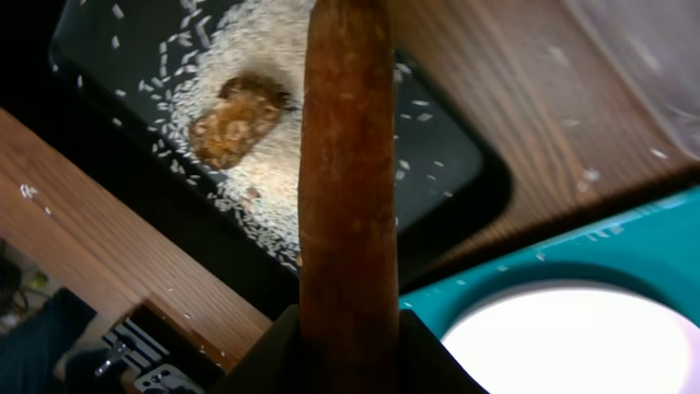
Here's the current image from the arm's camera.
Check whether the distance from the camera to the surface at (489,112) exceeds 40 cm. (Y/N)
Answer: N
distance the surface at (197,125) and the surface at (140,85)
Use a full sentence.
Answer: From the surface at (197,125) to the surface at (140,85) it is 5.2 cm.
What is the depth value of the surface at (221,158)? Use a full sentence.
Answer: The z-distance from the camera to the surface at (221,158) is 21.8 cm.
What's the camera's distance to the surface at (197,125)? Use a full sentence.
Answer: The camera sees the surface at (197,125) at a depth of 21.4 cm.
